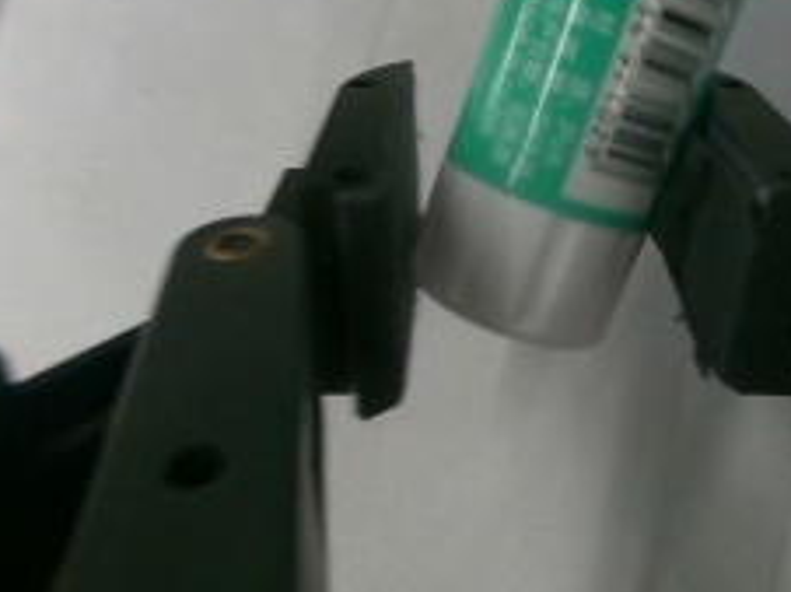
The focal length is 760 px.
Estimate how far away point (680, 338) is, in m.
0.119
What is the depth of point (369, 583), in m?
0.133
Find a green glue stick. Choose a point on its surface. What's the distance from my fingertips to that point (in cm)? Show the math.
Where the fingertips would meet: pixel (520, 167), depth ≈ 10.8 cm
Green glue stick: pixel (621, 5), depth ≈ 6.9 cm
Ahead = object depth - fingertip depth = 6.9 - 10.8 = -3.9 cm
Right of the fingertips ≈ 0.8 cm
Down from the fingertips ≈ -1.3 cm
Distance = sqrt(ahead^2 + right^2 + down^2) = sqrt((-3.9)^2 + 0.8^2 + (-1.3)^2) = 4.2 cm
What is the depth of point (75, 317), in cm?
17.8
